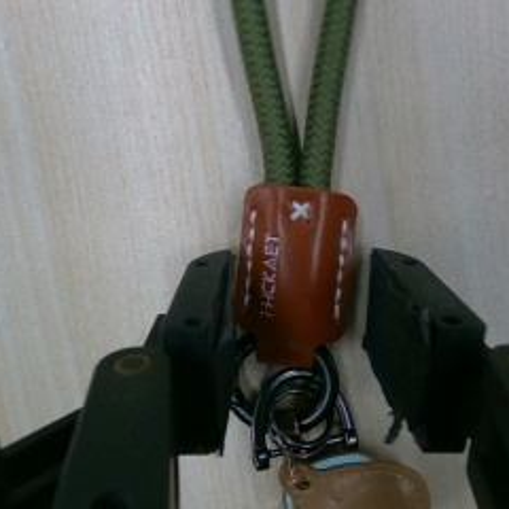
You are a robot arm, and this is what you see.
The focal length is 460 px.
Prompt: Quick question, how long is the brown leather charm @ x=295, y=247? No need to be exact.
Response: Maybe 3 centimetres.

